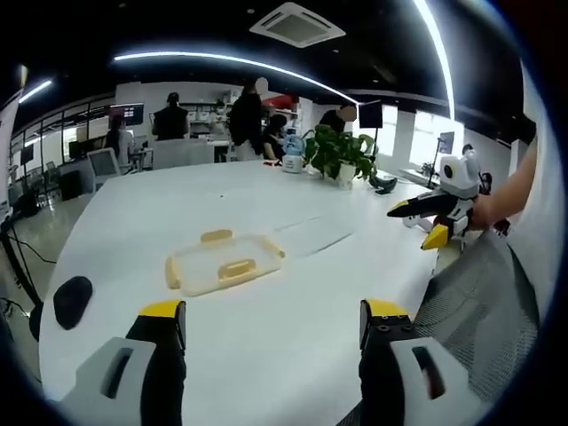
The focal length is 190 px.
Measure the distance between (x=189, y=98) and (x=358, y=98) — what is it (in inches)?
211.30

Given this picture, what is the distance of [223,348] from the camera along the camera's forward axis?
0.539ft

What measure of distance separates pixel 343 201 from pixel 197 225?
500mm

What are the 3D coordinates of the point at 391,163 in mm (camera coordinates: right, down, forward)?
(3495, -1594, 4950)

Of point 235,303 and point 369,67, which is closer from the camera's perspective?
point 235,303

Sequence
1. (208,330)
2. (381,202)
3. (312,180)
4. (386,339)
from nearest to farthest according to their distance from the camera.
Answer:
(386,339), (208,330), (381,202), (312,180)

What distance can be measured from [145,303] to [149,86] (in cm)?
585.1

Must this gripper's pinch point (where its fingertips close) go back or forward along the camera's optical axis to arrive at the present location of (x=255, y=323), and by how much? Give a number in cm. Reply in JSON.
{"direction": "forward", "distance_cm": 7.9}

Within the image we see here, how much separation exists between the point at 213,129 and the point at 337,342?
4893mm

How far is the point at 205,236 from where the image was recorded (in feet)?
1.034

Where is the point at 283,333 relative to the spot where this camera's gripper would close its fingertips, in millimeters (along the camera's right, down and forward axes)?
(7, 93, 70)

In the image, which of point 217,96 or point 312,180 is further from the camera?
point 217,96

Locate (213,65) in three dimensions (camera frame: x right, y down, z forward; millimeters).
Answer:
(-1743, -3930, 3525)

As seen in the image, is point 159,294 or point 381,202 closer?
point 159,294

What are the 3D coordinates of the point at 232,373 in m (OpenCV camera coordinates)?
(-0.048, 0.164, 0.137)

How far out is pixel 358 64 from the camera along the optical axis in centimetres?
327.9

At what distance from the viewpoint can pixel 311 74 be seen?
4290 millimetres

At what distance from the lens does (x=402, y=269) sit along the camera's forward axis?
319 millimetres

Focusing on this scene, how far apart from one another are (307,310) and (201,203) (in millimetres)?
426

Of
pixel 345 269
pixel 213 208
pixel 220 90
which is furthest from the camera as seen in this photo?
pixel 220 90

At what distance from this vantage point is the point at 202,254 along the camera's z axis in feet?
1.029

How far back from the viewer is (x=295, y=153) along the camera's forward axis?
0.969 m

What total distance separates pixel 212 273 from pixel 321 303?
17.2 centimetres

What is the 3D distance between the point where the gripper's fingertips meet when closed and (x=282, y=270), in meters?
0.185

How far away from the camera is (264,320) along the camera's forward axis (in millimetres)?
210

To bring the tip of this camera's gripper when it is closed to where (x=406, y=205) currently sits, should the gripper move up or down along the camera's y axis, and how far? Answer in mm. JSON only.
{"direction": "up", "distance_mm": 68}

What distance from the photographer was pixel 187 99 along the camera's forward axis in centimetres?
411.1
